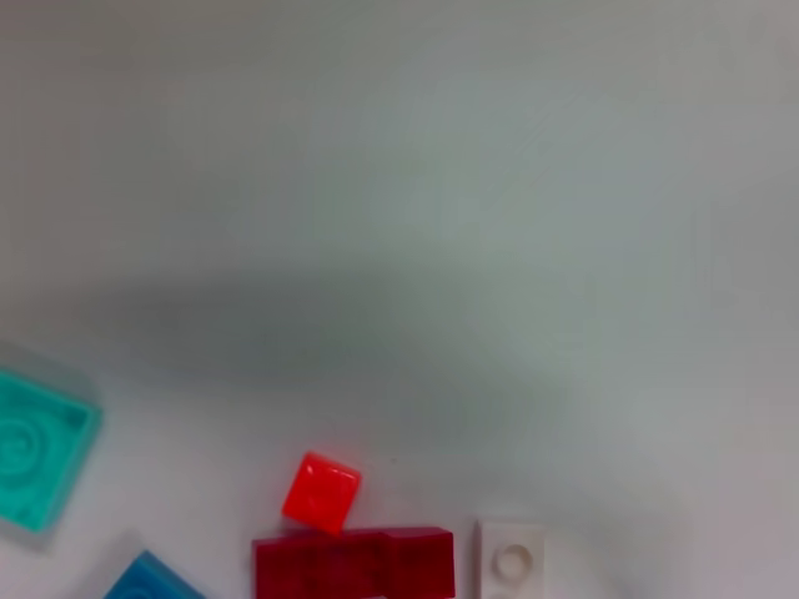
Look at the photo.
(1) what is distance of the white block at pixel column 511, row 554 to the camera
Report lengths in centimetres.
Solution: about 19.8 centimetres
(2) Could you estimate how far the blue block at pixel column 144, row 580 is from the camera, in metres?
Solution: about 0.187 metres
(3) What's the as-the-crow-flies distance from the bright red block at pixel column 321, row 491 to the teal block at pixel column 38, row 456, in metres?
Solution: about 0.071 metres
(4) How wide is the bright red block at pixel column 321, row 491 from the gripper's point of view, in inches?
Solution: about 0.6 inches
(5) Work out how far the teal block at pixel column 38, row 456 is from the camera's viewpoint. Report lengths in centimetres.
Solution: about 19.1 centimetres
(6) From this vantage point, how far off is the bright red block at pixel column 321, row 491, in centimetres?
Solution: about 19.2 centimetres
